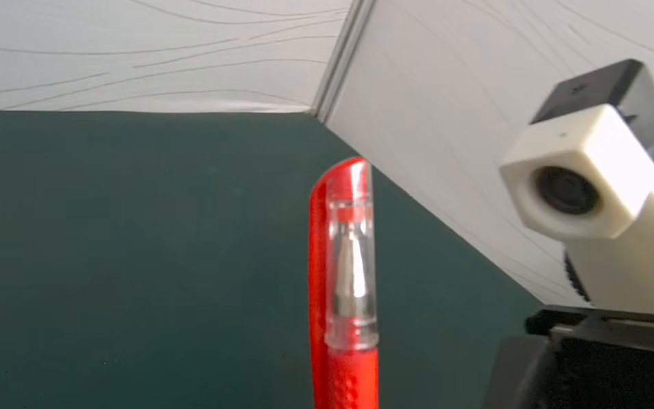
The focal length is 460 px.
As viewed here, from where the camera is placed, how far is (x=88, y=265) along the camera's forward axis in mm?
362

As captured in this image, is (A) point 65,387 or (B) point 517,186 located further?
(A) point 65,387

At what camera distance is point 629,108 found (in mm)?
117

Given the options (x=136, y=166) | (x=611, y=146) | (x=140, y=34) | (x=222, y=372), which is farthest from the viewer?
(x=140, y=34)

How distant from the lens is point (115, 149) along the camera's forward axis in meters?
0.49

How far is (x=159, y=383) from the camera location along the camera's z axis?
0.31 meters

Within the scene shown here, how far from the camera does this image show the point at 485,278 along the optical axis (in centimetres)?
60.2

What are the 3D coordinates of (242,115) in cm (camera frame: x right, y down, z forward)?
(-12.6, -12.5, 69.3)

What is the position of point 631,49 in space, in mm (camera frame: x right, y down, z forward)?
(378, -180, 550)

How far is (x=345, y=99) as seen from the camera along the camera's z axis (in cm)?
85.7

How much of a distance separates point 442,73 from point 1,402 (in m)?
0.66

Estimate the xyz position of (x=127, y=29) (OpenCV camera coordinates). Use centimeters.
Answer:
(-22.7, -18.9, 53.2)

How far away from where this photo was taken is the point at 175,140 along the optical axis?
559 mm

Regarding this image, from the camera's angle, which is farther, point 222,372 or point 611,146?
point 222,372

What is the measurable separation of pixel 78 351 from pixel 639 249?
0.31 m

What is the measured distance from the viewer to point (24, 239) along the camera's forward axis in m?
0.35

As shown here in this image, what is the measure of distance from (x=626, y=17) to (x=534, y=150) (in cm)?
57.3

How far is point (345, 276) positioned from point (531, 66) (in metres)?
0.64

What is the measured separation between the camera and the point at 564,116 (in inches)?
4.78

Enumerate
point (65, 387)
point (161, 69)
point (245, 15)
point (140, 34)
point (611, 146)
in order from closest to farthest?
point (611, 146) < point (65, 387) < point (140, 34) < point (161, 69) < point (245, 15)

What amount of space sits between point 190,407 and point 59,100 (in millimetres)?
379

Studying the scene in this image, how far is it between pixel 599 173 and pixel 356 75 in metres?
0.76

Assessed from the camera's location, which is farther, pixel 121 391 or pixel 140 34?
pixel 140 34
